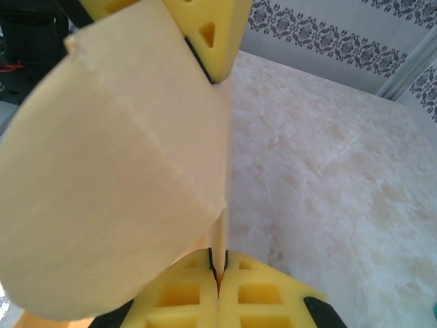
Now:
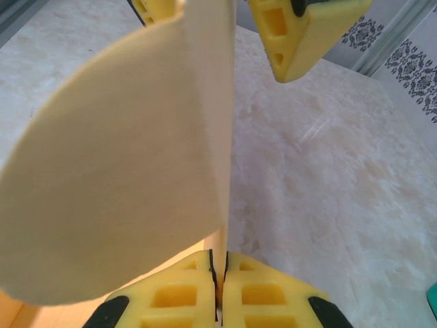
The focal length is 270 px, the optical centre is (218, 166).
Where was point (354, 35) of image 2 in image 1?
[378, 63]
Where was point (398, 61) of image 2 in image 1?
[422, 86]
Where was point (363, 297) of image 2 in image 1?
[372, 305]
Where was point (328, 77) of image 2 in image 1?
[351, 104]
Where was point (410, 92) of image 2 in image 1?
[433, 117]
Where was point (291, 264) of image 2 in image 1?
[309, 273]
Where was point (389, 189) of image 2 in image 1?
[405, 212]
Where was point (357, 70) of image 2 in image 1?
[381, 94]
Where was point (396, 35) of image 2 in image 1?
[420, 63]
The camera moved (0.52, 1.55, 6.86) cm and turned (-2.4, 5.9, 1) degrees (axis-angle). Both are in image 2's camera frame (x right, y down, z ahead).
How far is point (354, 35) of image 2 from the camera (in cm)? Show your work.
In image 1: (378, 63)
Lens distortion: small
Corrected for the turn = (378, 63) rotated by (2.4, -5.9, -1) degrees = (343, 53)
Disparity in y = 53 - 35 = 18 px
Pixels from centre = 53 - 166 = -113 px
Depth = (focal length * move down - pixels from centre * move ahead) / disparity = (270 * 1.55 - (-113) * 6.86) / 18 = (418.5 - (-775.18)) / 18 = 1193.68 / 18 = 66.3 cm
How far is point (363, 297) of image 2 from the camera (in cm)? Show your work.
In image 1: (372, 305)
Lens distortion: small
Corrected for the turn = (372, 305) rotated by (2.4, -5.9, -1) degrees = (337, 282)
Disparity in x = 337 - 363 = -26 px
Pixels from centre = 337 - 218 = 119 px
Depth = (focal length * move right - pixels from centre * move ahead) / disparity = (270 * 0.52 - 119 * 6.86) / (-26) = (140.4 - 816.34) / (-26) = -675.94 / (-26) = 26.0 cm
